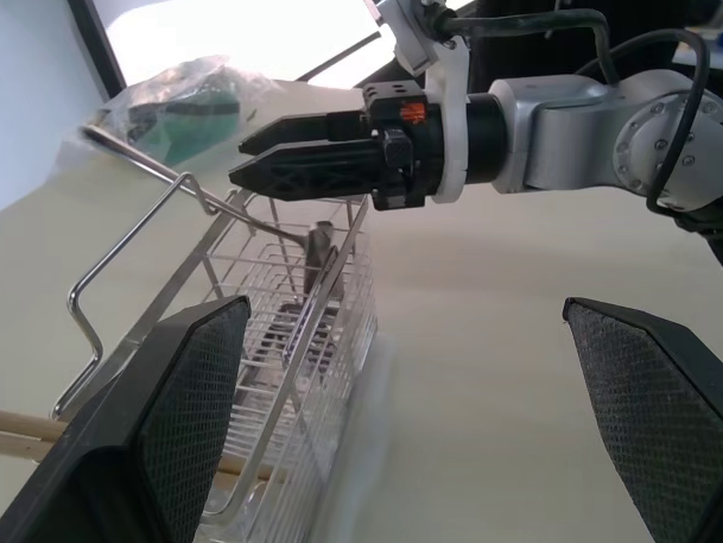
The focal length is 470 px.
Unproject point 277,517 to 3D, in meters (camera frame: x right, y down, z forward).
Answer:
(-0.045, 0.130, 0.246)

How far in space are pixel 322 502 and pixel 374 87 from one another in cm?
24.2

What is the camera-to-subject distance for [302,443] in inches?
10.37

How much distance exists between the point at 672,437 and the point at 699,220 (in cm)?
23.4

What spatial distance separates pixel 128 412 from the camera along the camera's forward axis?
0.196 ft

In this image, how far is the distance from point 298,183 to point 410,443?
0.616 feet

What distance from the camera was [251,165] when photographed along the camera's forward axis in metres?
0.225

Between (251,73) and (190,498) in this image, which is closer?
(190,498)

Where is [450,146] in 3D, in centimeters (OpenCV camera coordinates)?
(4.3, -6.1, 23.0)

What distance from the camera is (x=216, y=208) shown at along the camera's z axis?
257 millimetres

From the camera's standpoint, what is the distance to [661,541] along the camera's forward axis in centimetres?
6.9

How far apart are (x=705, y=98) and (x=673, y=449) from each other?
8.68 inches

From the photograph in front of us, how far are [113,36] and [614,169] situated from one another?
3.049 ft

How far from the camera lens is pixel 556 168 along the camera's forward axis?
23.7 cm

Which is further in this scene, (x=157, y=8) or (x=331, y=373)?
(x=157, y=8)

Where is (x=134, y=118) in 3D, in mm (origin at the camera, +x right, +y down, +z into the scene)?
(-266, -180, 552)

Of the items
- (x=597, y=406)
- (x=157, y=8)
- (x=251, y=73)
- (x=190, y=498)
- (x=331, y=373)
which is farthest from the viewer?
(x=157, y=8)

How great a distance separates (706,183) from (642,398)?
0.688 feet

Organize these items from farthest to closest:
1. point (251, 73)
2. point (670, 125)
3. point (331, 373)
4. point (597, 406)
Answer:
point (251, 73) > point (331, 373) > point (670, 125) > point (597, 406)

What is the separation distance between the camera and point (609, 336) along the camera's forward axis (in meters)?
0.085

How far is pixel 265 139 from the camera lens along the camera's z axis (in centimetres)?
26.1

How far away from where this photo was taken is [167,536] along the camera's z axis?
64 millimetres

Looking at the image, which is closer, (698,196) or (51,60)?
(698,196)
